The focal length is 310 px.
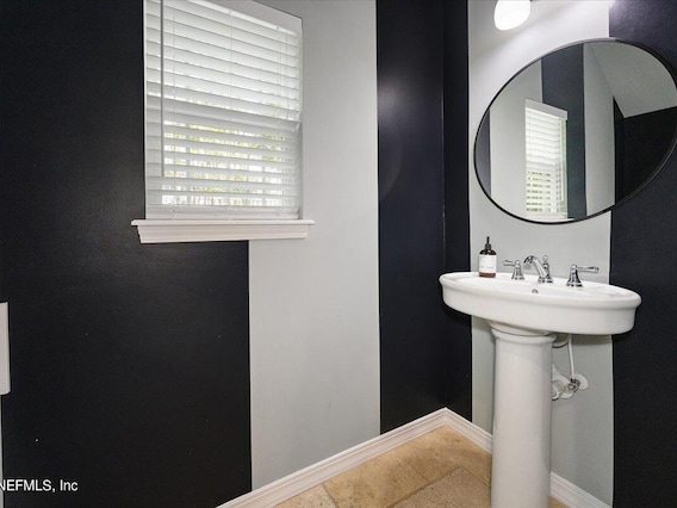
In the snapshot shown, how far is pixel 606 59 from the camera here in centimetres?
119

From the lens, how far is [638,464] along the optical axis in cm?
112

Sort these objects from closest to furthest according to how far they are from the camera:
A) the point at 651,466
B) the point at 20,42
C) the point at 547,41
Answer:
the point at 20,42
the point at 651,466
the point at 547,41

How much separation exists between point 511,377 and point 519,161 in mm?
958

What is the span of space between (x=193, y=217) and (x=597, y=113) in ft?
5.22

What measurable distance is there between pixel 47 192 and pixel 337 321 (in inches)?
44.3

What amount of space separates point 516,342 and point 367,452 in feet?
3.03

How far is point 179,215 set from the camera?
1083 millimetres

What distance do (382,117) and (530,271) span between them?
101cm

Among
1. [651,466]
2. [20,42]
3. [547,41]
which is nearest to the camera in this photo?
[20,42]

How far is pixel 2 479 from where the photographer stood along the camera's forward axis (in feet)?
2.78

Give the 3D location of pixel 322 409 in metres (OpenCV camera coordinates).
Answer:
(-0.08, 0.70, 1.39)

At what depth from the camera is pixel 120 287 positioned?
38.9 inches

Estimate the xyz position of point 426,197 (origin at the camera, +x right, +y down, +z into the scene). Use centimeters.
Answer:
(48, -31, 172)

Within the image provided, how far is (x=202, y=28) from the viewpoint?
1.09 metres

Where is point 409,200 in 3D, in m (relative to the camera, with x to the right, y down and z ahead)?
(0.37, -0.28, 1.65)

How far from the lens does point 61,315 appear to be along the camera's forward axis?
91 cm

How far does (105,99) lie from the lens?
3.12 feet

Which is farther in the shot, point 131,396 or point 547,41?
point 547,41

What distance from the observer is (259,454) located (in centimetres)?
124

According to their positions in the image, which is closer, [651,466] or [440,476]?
[651,466]

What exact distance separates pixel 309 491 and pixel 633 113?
1.94m
